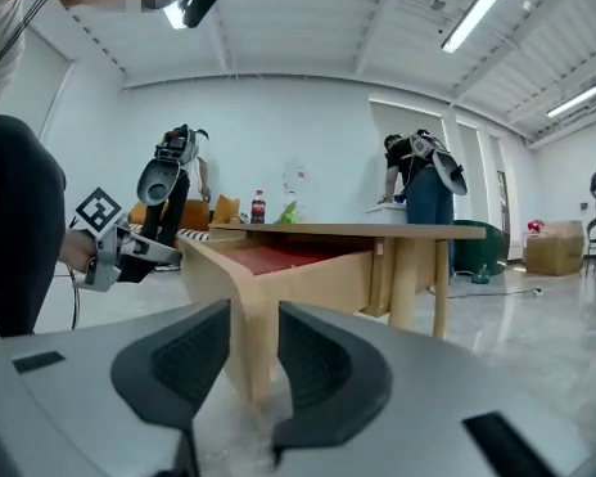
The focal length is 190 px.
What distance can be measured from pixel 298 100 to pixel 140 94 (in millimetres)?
2672

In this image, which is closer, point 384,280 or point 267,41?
point 384,280

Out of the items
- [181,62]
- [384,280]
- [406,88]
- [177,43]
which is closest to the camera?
[384,280]

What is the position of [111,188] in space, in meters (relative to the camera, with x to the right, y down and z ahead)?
(-2.762, -0.674, 1.996)

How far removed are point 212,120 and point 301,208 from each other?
5.789 ft

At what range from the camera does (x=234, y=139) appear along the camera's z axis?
2.213 metres

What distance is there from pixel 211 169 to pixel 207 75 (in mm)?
1537

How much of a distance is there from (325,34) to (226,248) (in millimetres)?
2874

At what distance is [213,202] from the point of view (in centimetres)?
219.4

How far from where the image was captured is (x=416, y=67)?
209.5cm

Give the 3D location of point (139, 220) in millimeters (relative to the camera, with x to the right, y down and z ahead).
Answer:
(-1840, -161, 1791)

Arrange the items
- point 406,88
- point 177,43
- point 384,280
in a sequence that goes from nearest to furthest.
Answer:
point 384,280 < point 177,43 < point 406,88

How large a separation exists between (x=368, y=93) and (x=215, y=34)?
7.525ft

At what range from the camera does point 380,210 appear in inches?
78.40

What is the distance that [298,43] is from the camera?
5.927 ft

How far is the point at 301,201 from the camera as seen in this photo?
2056mm

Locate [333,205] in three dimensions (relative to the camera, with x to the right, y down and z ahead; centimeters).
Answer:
(43.8, -40.1, 236.6)

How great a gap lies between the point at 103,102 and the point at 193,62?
5.297ft

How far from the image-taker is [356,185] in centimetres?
240.3

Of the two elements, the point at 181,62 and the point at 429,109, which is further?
the point at 429,109

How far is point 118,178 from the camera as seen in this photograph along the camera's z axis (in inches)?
79.17

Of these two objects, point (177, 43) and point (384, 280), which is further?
point (177, 43)

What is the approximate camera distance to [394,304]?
27.9 centimetres
